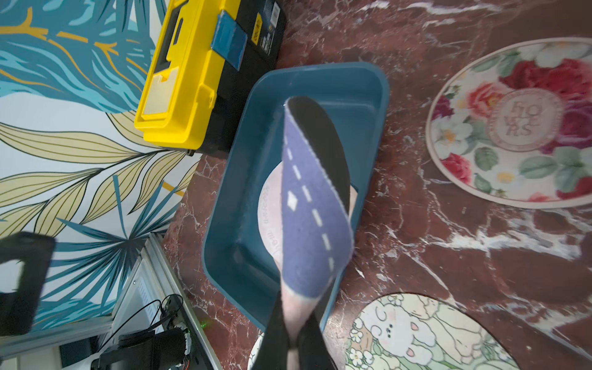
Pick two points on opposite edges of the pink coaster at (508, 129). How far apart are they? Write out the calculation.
Physical size ≈ 17.5 cm
Edges: (509, 46), (509, 204)
Size in the image = 204 - 46 = 158 px
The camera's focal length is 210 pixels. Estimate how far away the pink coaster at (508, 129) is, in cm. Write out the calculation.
Distance = focal length * physical size / size in the image = 210 * 17.5 / 158 = 23.3 cm
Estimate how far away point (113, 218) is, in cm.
53.9
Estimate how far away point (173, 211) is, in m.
0.646
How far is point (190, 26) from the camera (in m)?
0.331
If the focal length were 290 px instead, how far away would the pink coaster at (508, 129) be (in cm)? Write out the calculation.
Distance = focal length * physical size / size in the image = 290 * 17.5 / 158 = 32.1 cm
